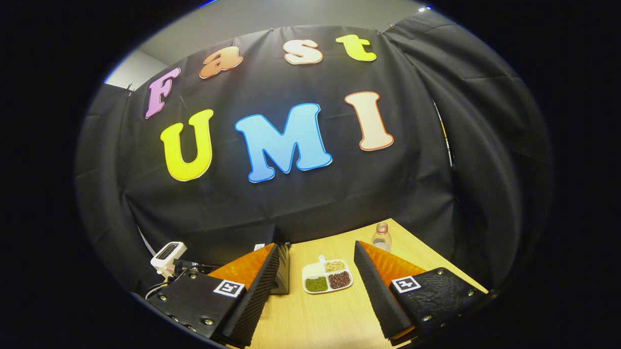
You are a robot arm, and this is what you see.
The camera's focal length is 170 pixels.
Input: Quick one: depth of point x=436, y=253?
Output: 36.4 centimetres.
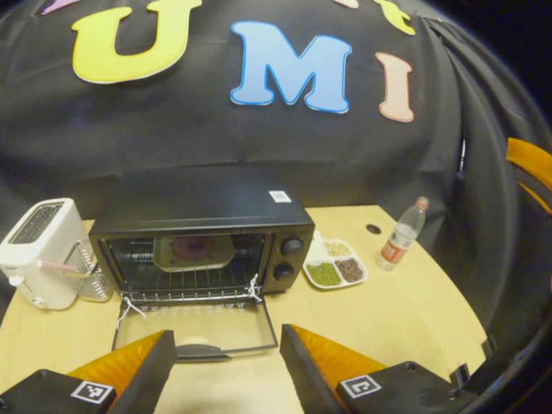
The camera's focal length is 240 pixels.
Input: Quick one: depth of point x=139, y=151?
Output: 49.5 centimetres.
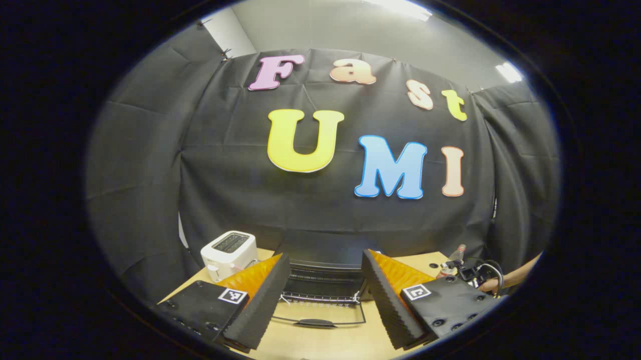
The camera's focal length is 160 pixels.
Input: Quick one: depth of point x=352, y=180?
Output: 69.8 centimetres.
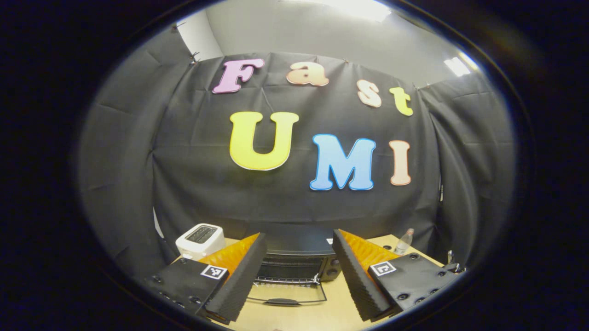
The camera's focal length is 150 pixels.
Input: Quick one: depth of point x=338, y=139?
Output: 74.9 centimetres.
